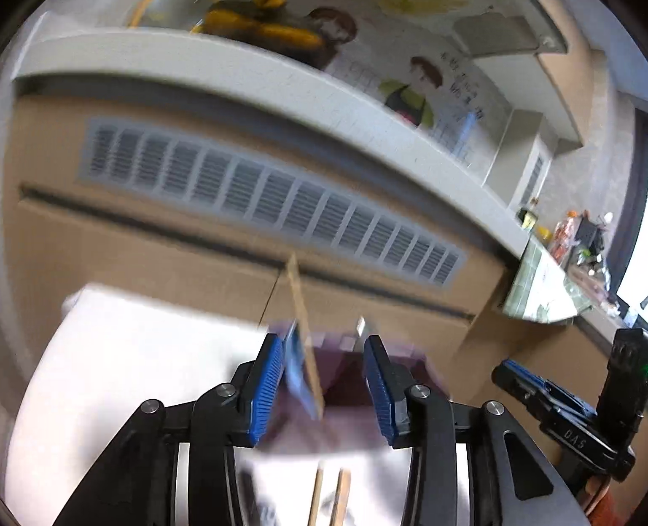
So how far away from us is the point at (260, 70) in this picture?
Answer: Roughly 192 millimetres
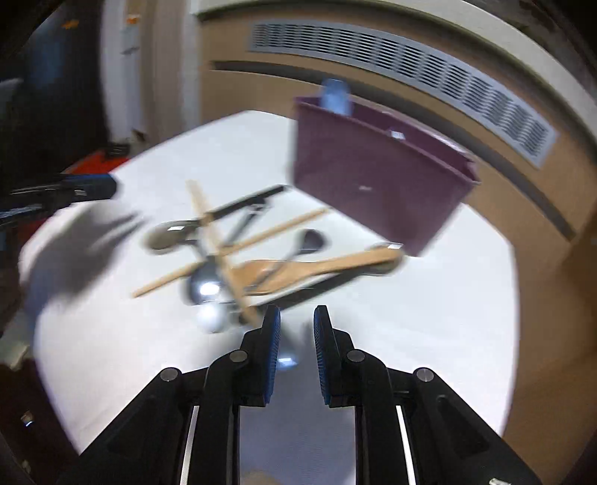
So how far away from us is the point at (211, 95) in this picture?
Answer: Roughly 479 millimetres
